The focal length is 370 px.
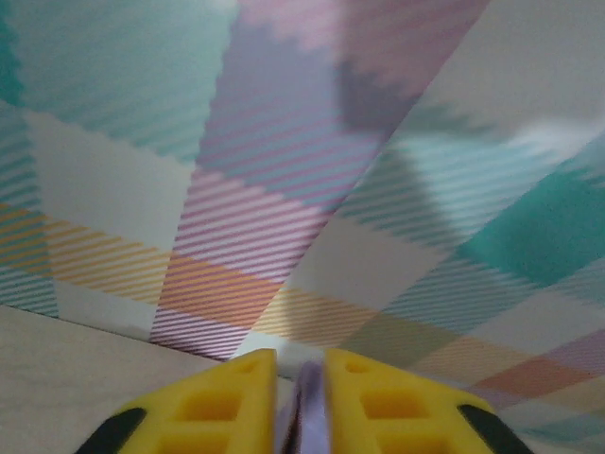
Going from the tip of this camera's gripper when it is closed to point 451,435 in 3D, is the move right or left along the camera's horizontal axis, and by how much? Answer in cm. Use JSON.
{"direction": "right", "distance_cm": 2.3}

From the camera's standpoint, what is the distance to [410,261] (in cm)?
25.6

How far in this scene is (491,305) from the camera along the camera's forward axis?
0.29 metres

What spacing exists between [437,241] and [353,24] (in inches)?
5.78

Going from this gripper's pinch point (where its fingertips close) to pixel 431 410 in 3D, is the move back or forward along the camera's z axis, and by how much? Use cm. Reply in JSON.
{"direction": "back", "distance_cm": 2.9}

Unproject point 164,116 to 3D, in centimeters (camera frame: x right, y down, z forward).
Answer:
(-6.6, -5.5, 18.3)

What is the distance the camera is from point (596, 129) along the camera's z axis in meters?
0.17

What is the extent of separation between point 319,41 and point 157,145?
10.0 cm

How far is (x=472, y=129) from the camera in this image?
0.18 meters

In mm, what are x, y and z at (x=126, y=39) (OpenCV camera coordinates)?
(-72, -80, 156)

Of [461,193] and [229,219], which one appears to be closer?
[461,193]

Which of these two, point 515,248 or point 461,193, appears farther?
point 515,248

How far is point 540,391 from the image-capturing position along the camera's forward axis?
0.41 metres

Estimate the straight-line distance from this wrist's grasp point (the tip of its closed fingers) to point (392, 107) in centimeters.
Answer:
12.7

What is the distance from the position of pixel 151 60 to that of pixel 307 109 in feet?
0.24

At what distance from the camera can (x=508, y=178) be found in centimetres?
19.6

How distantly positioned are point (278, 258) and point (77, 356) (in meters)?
0.23

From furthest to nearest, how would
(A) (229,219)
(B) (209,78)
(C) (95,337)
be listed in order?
(C) (95,337)
(A) (229,219)
(B) (209,78)

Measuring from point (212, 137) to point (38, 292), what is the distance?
0.25 meters

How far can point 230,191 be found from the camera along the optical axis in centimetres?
21.8

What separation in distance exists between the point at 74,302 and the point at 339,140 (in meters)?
0.29

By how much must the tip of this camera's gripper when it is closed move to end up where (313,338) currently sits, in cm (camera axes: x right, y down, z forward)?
(1.5, 6.9, 26.0)

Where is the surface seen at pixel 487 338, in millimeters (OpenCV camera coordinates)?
(171, 99, 331)

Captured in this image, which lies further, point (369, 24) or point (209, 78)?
point (209, 78)

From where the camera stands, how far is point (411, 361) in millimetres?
378

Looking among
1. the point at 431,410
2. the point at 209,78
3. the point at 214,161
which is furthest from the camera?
the point at 214,161

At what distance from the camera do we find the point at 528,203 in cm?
20.9
